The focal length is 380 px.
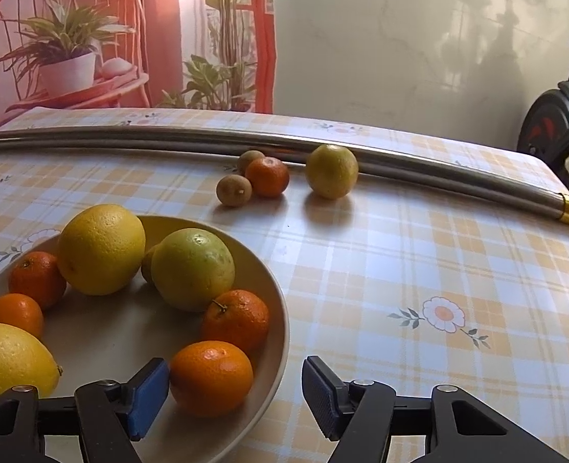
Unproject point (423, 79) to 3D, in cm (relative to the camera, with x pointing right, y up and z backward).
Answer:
(52.1, 56.8, -127.5)

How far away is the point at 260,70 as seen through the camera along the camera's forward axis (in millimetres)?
1179

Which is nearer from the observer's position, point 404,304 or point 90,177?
point 404,304

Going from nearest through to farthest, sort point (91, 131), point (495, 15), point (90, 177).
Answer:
point (90, 177) → point (91, 131) → point (495, 15)

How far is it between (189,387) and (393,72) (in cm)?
138.8

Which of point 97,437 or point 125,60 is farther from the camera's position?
point 125,60

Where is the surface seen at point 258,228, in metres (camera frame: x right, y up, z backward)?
(-0.020, 0.002, -0.294)

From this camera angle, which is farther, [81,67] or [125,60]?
[125,60]

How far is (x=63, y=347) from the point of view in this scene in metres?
0.187

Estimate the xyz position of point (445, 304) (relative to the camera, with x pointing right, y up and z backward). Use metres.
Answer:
(0.109, -0.046, -0.239)

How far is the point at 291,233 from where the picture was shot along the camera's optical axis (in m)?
0.291

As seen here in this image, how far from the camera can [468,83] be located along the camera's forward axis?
4.075 ft

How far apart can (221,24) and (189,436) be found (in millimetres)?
1093

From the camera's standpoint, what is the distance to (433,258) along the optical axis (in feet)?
0.907

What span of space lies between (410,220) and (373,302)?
0.353ft

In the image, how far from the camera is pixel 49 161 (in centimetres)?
39.0

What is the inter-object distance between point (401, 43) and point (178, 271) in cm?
133.3

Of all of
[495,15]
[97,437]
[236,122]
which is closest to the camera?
[97,437]

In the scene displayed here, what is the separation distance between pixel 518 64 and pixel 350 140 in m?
1.197

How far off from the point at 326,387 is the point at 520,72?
1.536 meters

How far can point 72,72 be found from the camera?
2.334 feet

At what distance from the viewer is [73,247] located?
195 millimetres

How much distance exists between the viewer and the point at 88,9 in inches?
26.40
